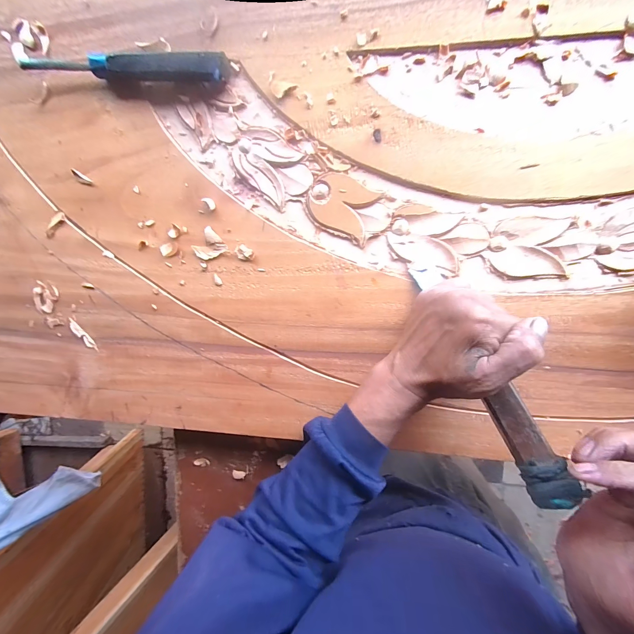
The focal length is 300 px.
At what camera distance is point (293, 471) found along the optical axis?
0.286 metres

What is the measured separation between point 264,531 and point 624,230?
43.5cm

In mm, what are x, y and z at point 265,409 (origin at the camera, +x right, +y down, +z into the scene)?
(-60, 107, 343)

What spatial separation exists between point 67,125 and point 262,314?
310 mm

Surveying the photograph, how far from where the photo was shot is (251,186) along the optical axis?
0.320 meters

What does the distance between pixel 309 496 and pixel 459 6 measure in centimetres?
47.5

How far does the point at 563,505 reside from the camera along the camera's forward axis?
0.205m

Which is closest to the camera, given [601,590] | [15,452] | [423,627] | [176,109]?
[601,590]

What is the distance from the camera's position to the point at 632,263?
0.281 m

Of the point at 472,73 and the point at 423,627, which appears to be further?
the point at 472,73

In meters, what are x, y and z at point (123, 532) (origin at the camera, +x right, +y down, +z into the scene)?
(-0.832, 0.926, 1.270)

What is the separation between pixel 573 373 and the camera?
0.295 m

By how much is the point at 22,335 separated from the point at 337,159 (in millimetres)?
436

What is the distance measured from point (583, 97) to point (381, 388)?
0.326m

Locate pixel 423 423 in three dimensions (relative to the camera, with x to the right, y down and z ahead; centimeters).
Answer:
(11.5, 11.5, 32.0)

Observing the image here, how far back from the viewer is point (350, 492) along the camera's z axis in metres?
0.274

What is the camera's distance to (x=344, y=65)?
29.4cm

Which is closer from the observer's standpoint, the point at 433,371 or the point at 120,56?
the point at 433,371

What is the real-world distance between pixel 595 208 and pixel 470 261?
4.70 inches

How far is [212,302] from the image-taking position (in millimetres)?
336

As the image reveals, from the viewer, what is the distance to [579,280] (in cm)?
28.9

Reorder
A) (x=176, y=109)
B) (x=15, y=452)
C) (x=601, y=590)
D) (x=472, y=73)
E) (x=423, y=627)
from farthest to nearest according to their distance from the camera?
(x=15, y=452), (x=176, y=109), (x=472, y=73), (x=423, y=627), (x=601, y=590)

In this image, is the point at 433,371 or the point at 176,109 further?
the point at 176,109
